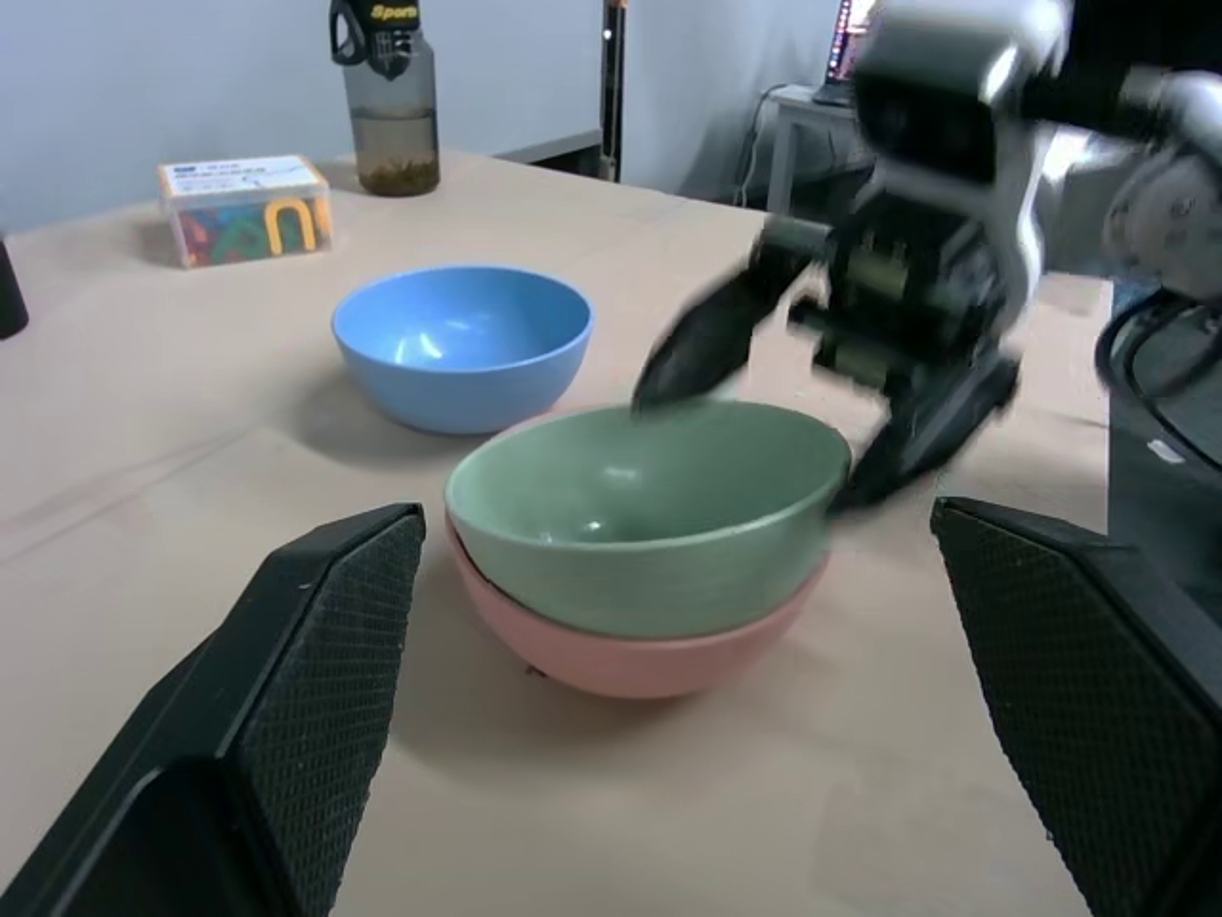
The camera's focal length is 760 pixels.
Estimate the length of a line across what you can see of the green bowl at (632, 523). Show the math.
Actual size ≈ 10.5 cm
Endpoints: (461, 534), (823, 512)
Size in pixels = √((823 − 461)² + (534 − 512)²) = 363 px
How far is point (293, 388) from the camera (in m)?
0.435
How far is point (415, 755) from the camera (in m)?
0.239
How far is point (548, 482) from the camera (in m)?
0.296
